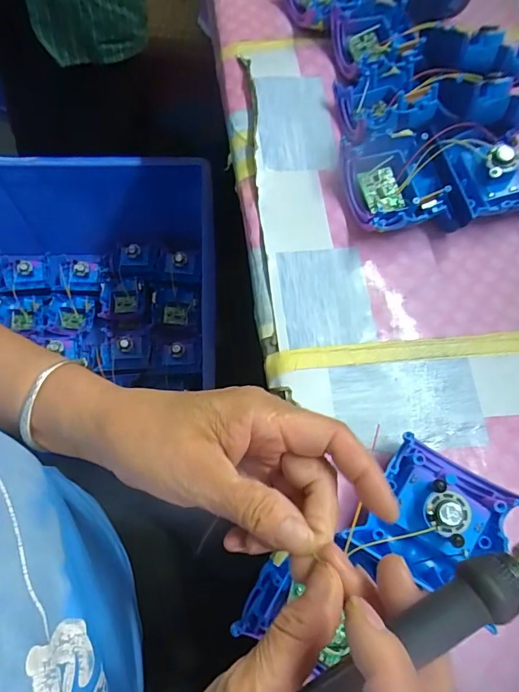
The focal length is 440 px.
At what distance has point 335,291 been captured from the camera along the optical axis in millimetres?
360

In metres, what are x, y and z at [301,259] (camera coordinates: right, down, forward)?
(0.035, -0.071, 0.371)

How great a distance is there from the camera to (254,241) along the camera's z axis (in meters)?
0.381

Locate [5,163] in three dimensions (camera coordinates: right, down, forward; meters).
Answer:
(-0.380, -0.271, 0.669)

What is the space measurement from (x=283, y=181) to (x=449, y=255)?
156 mm

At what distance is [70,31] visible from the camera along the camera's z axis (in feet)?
1.831

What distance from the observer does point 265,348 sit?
1.150 feet

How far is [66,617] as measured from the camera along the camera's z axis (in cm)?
23.1

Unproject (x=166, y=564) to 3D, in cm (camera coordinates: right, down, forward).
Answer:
(-8.7, 20.4, 39.9)

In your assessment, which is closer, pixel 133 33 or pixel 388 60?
pixel 388 60

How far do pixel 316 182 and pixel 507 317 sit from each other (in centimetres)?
19.7

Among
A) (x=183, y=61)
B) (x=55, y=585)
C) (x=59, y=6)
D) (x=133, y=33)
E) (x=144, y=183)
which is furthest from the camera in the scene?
(x=183, y=61)

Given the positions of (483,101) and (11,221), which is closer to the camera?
(483,101)

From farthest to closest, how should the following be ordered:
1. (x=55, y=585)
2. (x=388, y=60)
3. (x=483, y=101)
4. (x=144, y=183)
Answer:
(x=144, y=183)
(x=388, y=60)
(x=483, y=101)
(x=55, y=585)

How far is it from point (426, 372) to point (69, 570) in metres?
0.275

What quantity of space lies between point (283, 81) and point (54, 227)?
1.668 feet

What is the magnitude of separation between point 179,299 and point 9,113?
103.5 centimetres

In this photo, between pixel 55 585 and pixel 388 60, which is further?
pixel 388 60

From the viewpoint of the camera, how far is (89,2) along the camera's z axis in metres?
0.540

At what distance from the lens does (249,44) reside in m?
0.457

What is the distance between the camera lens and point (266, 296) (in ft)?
1.184

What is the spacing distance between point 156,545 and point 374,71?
47.6cm

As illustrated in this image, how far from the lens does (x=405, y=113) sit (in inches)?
14.47
